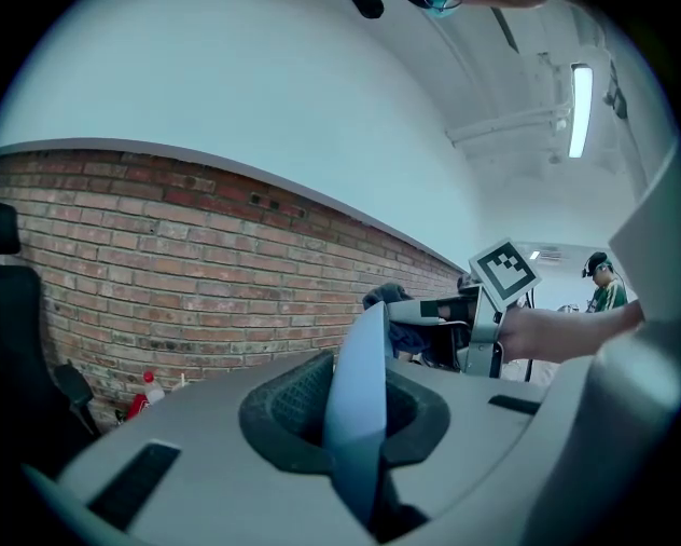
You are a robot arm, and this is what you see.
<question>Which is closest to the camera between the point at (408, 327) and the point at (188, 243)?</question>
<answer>point at (408, 327)</answer>
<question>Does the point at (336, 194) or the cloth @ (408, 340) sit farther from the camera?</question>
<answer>point at (336, 194)</answer>
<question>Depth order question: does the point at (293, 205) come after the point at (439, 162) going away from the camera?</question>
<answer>No.</answer>
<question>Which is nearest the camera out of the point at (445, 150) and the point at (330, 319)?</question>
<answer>point at (330, 319)</answer>
